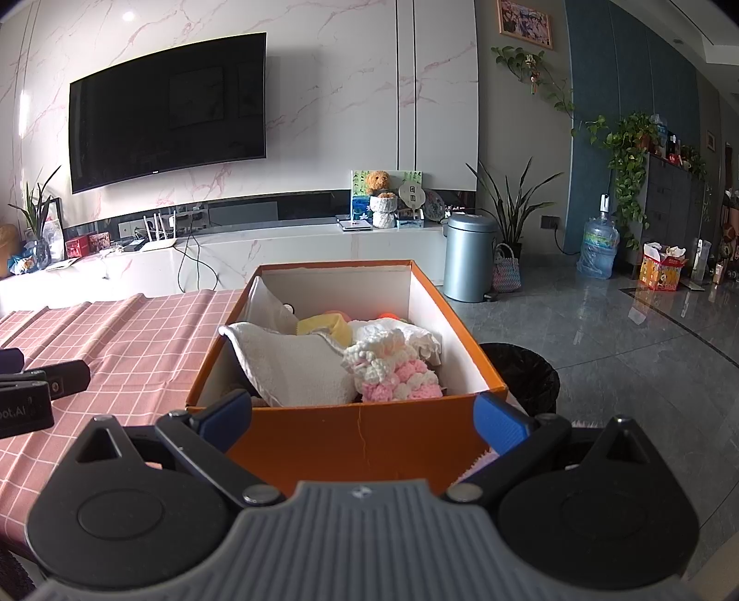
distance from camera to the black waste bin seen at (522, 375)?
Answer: Roughly 80 centimetres
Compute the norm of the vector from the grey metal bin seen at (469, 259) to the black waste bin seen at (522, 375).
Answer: Roughly 90 centimetres
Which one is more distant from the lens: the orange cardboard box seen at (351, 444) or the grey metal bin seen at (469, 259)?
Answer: The grey metal bin
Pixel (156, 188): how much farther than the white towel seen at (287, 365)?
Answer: Roughly 133 centimetres
